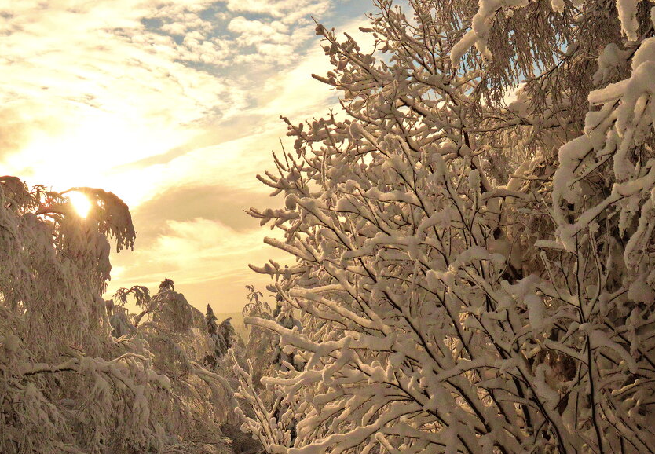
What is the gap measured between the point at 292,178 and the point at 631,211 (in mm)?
2618

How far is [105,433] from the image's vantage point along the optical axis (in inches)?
427

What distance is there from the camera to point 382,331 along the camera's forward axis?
440cm

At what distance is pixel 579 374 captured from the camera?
456cm

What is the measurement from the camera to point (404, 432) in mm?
4164

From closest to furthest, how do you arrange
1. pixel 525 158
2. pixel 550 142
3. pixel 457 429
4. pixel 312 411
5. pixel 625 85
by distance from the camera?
pixel 625 85 → pixel 457 429 → pixel 312 411 → pixel 550 142 → pixel 525 158

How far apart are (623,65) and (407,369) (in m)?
2.64

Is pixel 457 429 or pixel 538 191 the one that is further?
pixel 538 191

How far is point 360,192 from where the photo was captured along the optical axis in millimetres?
4501

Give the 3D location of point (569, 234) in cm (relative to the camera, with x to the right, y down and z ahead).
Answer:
(104, 3, 262)

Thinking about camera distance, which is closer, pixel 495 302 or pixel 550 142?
pixel 495 302

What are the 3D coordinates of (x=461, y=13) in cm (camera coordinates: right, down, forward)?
(127, -202, 582)

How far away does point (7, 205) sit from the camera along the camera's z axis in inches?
384

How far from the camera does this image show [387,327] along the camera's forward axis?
14.2ft

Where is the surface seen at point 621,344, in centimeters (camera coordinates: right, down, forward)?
(247, 99, 514)

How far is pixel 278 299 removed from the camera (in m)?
6.65

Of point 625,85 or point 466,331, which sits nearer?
point 625,85

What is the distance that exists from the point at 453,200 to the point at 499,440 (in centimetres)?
170

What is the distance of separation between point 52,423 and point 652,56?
10.4 meters

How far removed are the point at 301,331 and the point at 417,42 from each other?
10.7ft

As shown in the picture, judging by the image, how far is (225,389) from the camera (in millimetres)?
17863

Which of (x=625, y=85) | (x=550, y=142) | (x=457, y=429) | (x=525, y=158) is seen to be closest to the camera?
(x=625, y=85)

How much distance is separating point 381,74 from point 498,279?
2.44m
